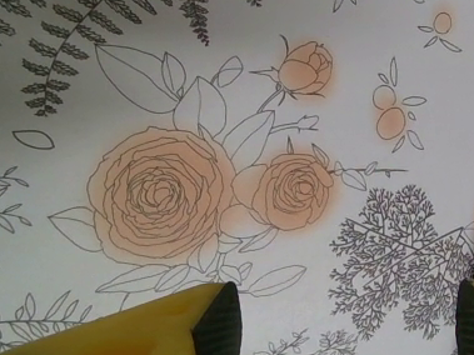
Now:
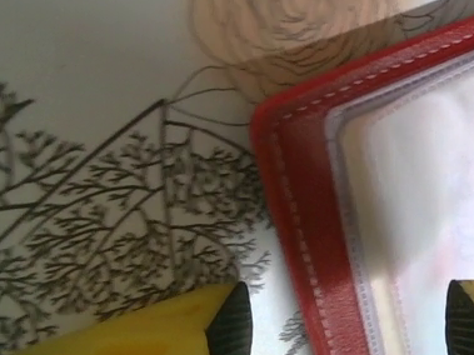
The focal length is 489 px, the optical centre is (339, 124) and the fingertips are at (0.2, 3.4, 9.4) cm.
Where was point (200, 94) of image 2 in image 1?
[471, 229]
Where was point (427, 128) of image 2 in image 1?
out of view
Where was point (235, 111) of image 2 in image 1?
out of view
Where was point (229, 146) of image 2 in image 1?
[471, 253]
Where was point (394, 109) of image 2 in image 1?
out of view
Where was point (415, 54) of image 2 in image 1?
out of view
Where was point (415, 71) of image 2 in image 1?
out of view
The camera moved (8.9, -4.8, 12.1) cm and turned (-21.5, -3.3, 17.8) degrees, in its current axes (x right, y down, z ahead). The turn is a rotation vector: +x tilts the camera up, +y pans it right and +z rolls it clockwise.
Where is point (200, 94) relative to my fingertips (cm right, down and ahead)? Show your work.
Match in image 1: (471, 229)
Lens distortion: small
Without the rotation = (471, 229) rotated by (21.5, 3.3, -17.8) degrees = (500, -5)
Parallax in x = 500 - 200 = 300 px
Pixels from centre = 500 - 339 = 161 px
Depth = (focal length × move right - pixels from centre × move ahead) / parallax = (489 × 8.9 - 161 × 12.1) / 300 = (4352.1 - 1948.1) / 300 = 2404 / 300 = 8.0 cm
Right of the camera = (x - centre x) × depth / focal length = (200 - 339) × 8.0 / 489 = -2.3 cm
Down from the camera = (y - centre y) × depth / focal length = (94 - 124) × 8.0 / 489 = -0.5 cm
Offset = (right, down, depth) - fingertips = (-2.3, -0.5, 8.0) - (0.2, 3.4, 9.4) = (-2.5, -3.9, -1.4) cm
Would closing now pinch that exact spot? no
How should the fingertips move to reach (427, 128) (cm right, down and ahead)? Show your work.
Match in image 1: out of view, so can't triangulate
Depth by eye ≈ 9.5 cm
Right of the camera = (x - centre x) × depth / focal length = (427 - 339) × 9.5 / 489 = 1.7 cm
Down from the camera = (y - centre y) × depth / focal length = (128 - 124) × 9.5 / 489 = 0.1 cm
Offset = (right, down, depth) - fingertips = (1.7, 0.1, 9.5) - (0.2, 3.4, 9.4) = (1.5, -3.3, 0.1) cm
Would closing now pinch that exact spot? no
